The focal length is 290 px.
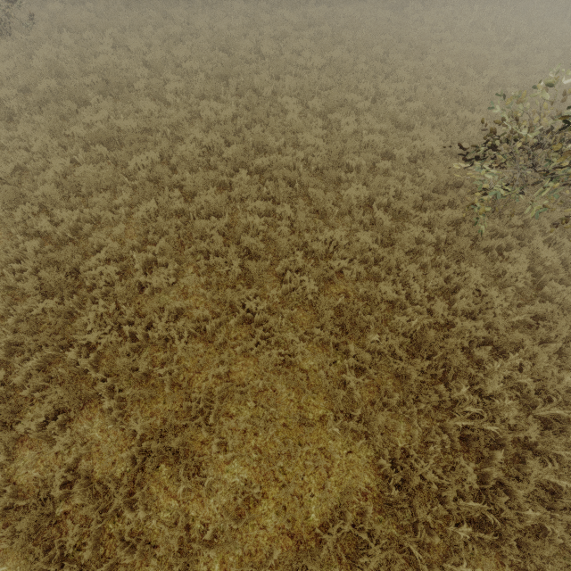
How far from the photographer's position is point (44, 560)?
12.2ft

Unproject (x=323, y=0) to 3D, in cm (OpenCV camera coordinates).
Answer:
(226, -1700, 1703)

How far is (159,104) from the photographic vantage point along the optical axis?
33.6 feet

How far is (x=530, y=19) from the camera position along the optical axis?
1797cm

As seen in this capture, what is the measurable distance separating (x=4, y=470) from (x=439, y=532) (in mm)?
6770

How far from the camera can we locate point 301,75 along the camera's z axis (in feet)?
39.7

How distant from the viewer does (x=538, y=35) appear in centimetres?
1566

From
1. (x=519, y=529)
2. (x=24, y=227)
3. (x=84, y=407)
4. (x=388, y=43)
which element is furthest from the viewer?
(x=388, y=43)

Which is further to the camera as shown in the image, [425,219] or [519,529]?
[425,219]

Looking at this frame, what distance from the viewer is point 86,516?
388 centimetres

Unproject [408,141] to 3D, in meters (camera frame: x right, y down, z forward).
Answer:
(3.87, -4.54, 9.00)

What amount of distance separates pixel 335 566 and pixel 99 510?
3.49m

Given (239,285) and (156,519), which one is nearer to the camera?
(156,519)

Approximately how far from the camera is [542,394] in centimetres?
539

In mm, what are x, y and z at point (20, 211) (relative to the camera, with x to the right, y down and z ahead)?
(-6135, -1728, 6621)

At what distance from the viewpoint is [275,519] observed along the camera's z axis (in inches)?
162

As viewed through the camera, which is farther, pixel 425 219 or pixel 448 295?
pixel 425 219

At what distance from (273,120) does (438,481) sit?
1008 cm

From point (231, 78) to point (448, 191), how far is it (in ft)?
30.4

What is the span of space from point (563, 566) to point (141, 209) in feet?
31.5

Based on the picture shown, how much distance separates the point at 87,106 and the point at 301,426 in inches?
469

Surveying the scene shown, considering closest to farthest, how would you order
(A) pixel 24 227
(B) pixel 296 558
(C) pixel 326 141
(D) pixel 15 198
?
(B) pixel 296 558
(A) pixel 24 227
(D) pixel 15 198
(C) pixel 326 141

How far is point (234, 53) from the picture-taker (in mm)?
12734
